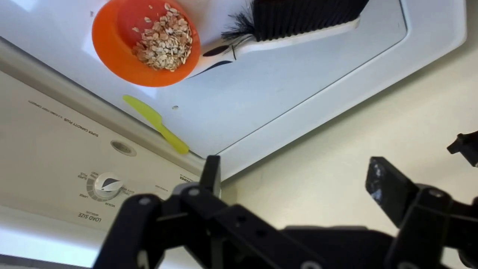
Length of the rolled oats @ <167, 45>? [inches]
3.2 inches
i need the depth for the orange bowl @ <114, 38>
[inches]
13.7 inches
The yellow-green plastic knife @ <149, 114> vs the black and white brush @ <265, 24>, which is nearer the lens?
The black and white brush
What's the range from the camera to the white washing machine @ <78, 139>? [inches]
15.9 inches
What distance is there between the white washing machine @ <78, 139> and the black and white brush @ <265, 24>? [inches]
12.4 inches
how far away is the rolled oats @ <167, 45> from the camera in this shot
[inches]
13.9 inches
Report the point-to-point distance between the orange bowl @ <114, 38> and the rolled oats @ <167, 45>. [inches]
2.6 inches
